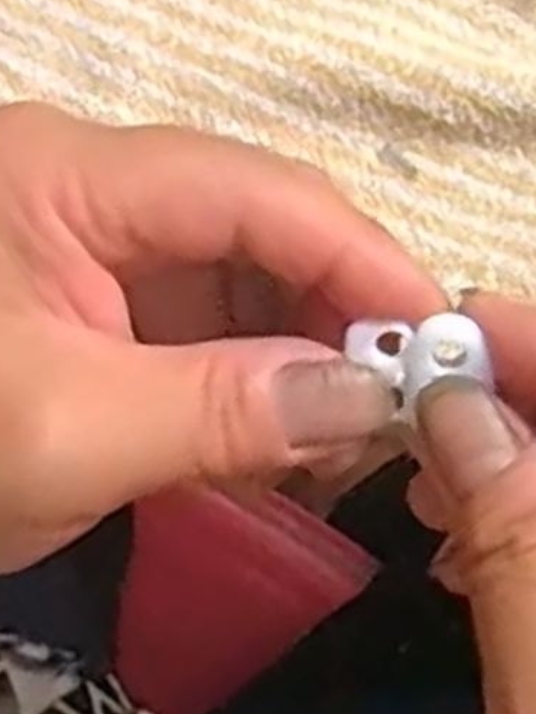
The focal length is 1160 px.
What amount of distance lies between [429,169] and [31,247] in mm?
140

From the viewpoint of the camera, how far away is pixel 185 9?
0.304 metres

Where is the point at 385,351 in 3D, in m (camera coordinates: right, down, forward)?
(0.020, -0.001, 0.198)

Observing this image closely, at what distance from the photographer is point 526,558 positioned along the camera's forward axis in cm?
17.7

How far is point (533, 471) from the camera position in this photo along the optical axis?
0.602ft

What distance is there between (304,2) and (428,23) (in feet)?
0.111

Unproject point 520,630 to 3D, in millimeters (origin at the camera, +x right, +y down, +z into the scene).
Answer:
(36, 38, 169)

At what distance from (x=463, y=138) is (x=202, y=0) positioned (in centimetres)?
8.0

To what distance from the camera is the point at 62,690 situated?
1.151 ft

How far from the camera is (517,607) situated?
17.1 cm

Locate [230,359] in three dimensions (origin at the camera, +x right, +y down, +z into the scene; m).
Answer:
(-0.006, 0.000, 0.195)

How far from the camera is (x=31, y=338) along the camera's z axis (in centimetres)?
18.1

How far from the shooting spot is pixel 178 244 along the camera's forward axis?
190 mm

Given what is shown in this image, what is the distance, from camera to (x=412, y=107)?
11.50 inches

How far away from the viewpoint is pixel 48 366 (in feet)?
0.593

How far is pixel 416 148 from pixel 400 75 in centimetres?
2.0
